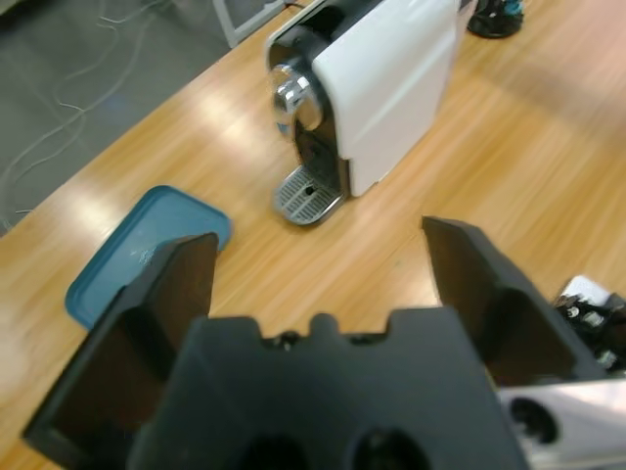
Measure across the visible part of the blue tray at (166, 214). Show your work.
Physical size ≈ 23.4 cm
Edge pixels: (69, 290), (209, 205)
Size in pixels = √((209 - 69)² + (290 - 205)²) = 164 px
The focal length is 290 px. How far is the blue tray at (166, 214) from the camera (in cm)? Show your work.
Distance = focal length × physical size / size in pixels = 290 × 23.4 / 164 = 41.4 cm
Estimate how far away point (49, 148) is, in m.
1.639
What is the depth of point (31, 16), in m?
2.244
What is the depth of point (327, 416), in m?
0.042
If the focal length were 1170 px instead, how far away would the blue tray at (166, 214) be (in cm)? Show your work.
Distance = focal length × physical size / size in pixels = 1170 × 23.4 / 164 = 166.9 cm
